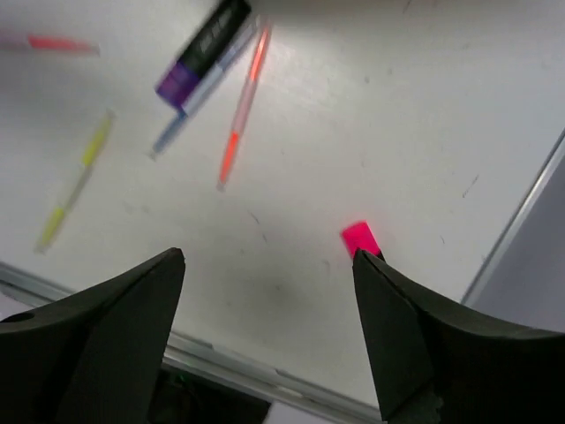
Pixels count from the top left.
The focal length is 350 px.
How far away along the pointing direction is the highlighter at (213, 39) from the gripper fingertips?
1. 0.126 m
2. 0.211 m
2. 0.211 m
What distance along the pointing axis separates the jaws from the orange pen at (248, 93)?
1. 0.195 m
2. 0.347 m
1. 0.195 m
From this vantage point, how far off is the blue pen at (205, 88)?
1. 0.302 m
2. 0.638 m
1. 0.302 m
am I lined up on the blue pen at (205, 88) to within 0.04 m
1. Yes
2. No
2. No
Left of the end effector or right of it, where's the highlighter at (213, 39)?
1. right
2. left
2. left
